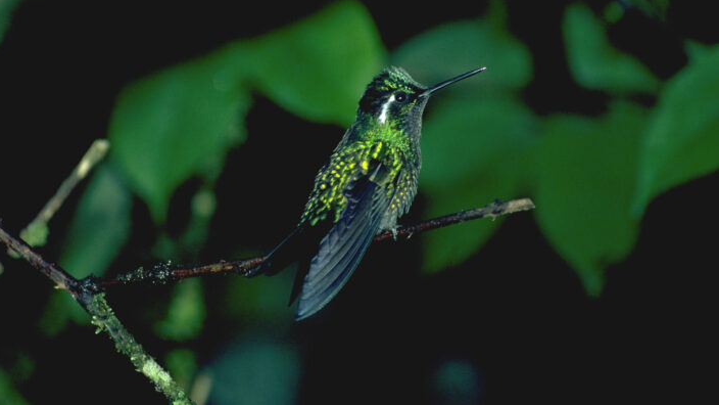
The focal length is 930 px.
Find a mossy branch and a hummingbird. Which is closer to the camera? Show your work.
Mossy branch: at (252, 263), depth ≈ 26.9 cm
Hummingbird: at (357, 189), depth ≈ 32.5 cm
Depths: 26.9 < 32.5
Closer: mossy branch
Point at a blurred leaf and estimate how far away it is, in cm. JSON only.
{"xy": [589, 188], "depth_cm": 33.4}
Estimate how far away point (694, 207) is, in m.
0.438
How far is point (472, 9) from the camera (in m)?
0.389
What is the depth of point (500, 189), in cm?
35.0
